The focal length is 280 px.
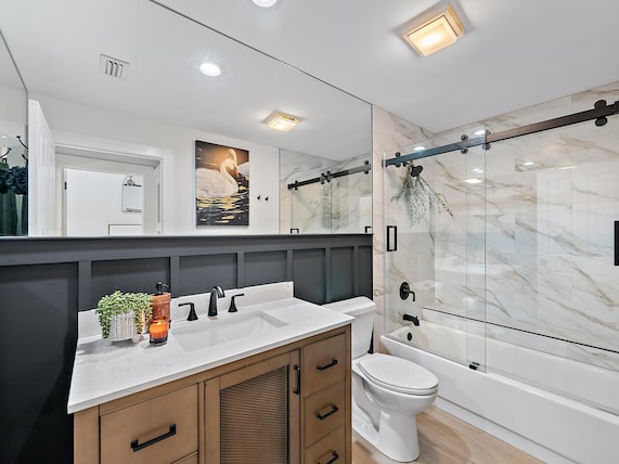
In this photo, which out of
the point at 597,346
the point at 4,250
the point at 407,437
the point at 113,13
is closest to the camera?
the point at 4,250

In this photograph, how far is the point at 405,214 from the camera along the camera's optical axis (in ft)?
8.19

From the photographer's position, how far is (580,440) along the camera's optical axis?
1.47 m

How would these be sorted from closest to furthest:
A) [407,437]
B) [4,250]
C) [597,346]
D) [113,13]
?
1. [4,250]
2. [113,13]
3. [407,437]
4. [597,346]

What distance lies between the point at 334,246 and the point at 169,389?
140 cm

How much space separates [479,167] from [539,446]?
1.89 metres

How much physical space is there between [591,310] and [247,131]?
106 inches

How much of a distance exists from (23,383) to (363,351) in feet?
5.82

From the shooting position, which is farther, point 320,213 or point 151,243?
point 320,213

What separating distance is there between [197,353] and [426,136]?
2.80 metres

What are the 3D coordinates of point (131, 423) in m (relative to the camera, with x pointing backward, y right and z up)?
(-0.81, -0.51, -0.55)

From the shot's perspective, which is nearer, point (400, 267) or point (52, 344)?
point (52, 344)

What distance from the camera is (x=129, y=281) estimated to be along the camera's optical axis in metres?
1.27

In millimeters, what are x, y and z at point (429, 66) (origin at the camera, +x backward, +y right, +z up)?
(-1796, 758, 1044)

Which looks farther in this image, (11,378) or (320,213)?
(320,213)

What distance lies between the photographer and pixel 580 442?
1.47 m

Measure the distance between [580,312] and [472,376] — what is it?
1.03 metres

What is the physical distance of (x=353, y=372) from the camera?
1.83 m

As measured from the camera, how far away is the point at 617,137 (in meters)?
1.97

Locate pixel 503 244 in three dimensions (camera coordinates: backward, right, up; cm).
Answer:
(-244, 166, -11)

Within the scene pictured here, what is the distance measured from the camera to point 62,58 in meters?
1.14

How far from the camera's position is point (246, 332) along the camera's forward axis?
1.44 meters

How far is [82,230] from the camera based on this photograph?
1129 millimetres
